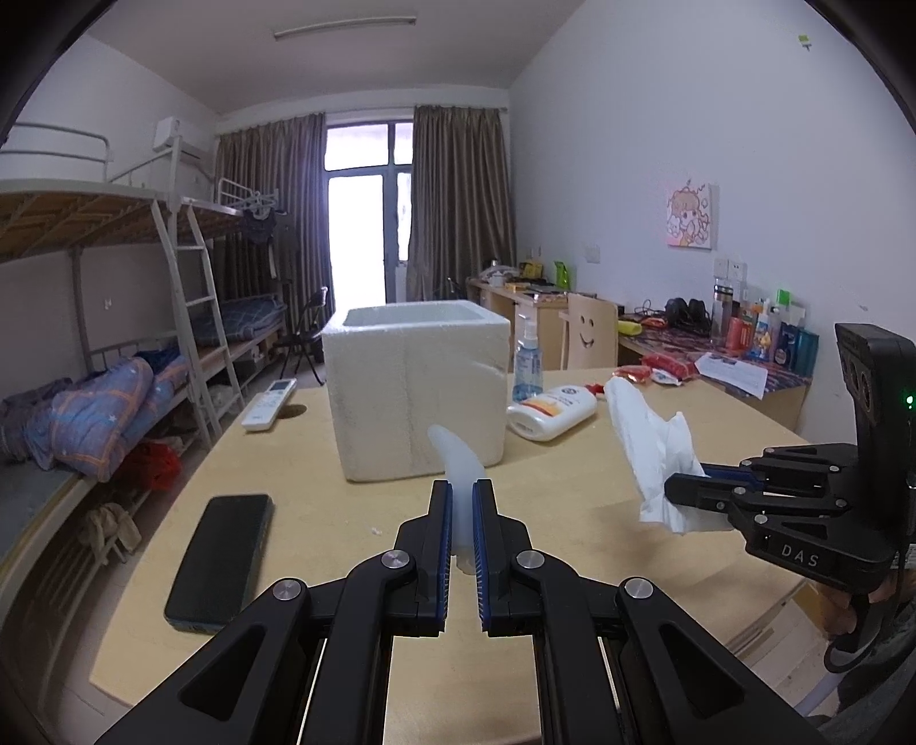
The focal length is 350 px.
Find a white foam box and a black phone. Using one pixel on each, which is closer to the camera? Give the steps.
White foam box: at (418, 390), depth ≈ 33.0 cm
Black phone: at (221, 562), depth ≈ 21.8 cm
Compare the depths: 21.8 < 33.0
Closer: black phone
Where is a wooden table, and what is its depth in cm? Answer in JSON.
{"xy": [321, 516], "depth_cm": 30.3}
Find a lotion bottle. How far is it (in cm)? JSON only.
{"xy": [553, 413], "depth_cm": 43.4}
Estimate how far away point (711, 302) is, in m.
1.19
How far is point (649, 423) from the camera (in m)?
0.20
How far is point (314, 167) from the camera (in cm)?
290.3
